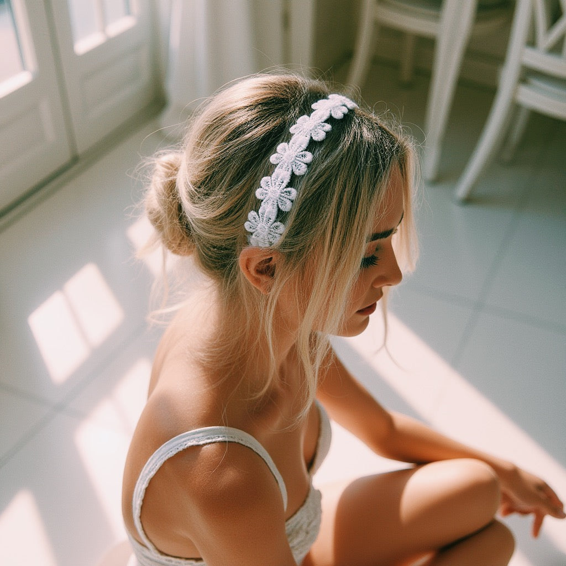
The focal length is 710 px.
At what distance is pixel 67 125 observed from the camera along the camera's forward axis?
2432 millimetres

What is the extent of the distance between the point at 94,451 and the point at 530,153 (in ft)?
6.42

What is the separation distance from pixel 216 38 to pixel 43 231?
2.99 feet

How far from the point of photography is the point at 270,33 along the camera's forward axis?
2.63 meters

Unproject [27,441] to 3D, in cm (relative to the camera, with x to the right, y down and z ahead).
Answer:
(-57, 35, 157)

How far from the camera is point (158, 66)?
283 centimetres

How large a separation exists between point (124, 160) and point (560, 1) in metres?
1.54

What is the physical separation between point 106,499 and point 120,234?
97 centimetres

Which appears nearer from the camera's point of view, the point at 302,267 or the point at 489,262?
the point at 302,267

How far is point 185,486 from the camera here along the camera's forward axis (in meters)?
0.84

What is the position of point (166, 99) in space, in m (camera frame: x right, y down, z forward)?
(-0.48, -0.75, 2.89)

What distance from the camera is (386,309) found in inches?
46.4

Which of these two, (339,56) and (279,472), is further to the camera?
(339,56)

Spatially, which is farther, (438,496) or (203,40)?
(203,40)

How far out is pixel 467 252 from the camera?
2.21 meters

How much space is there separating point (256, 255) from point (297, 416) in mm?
310

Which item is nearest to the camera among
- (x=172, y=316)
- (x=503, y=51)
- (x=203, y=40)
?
(x=172, y=316)

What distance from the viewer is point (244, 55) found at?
8.28ft

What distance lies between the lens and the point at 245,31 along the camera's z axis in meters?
2.48

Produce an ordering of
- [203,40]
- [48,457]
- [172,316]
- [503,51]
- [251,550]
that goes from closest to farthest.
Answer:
[251,550] < [48,457] < [172,316] < [203,40] < [503,51]

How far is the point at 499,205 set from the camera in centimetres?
241

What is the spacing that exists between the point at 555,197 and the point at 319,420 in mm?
1617

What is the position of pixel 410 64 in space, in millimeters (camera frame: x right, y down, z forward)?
(543, -929, 3016)
